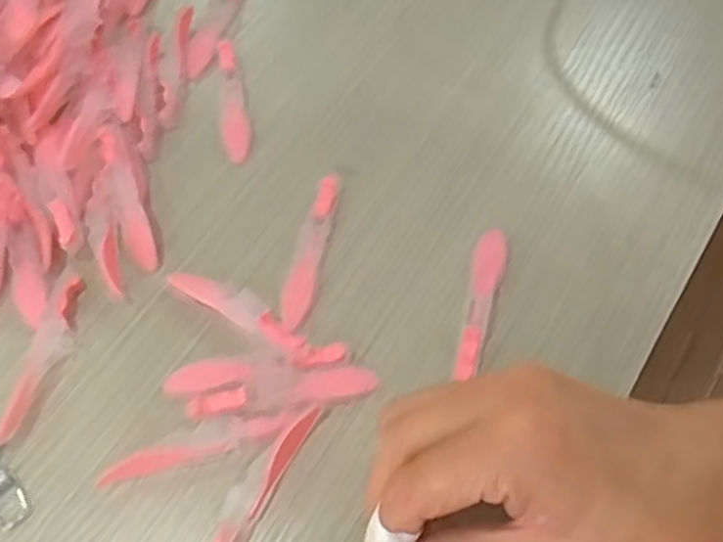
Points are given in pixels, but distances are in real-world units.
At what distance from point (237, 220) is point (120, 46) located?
124 mm

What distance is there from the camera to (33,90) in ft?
1.244

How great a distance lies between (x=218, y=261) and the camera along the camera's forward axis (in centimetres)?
34.7

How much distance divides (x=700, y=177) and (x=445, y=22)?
157 millimetres

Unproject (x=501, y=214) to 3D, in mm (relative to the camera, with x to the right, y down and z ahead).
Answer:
(66, -27, 348)

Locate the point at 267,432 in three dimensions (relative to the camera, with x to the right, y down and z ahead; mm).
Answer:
(-38, 66, 304)

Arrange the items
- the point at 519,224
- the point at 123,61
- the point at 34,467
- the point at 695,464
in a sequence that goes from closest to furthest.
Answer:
1. the point at 695,464
2. the point at 34,467
3. the point at 519,224
4. the point at 123,61

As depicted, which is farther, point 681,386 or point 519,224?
point 681,386

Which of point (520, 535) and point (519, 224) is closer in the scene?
point (520, 535)

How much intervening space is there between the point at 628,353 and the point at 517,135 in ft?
0.402

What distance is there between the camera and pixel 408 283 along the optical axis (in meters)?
0.335

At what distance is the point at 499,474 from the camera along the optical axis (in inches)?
8.56

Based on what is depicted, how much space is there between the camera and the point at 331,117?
1.260 feet

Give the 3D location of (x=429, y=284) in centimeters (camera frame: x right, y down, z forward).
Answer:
(3.0, 0.6, 33.4)

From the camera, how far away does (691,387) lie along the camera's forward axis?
1.036 meters

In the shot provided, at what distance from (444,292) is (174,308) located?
4.84 inches

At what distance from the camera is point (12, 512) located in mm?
300

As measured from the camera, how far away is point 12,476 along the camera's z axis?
304 mm

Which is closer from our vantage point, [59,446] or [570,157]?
[59,446]

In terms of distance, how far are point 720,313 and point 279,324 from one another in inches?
37.59

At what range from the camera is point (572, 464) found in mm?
218

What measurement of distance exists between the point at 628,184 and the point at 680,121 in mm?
51

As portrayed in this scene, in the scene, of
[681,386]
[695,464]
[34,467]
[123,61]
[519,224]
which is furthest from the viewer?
[681,386]
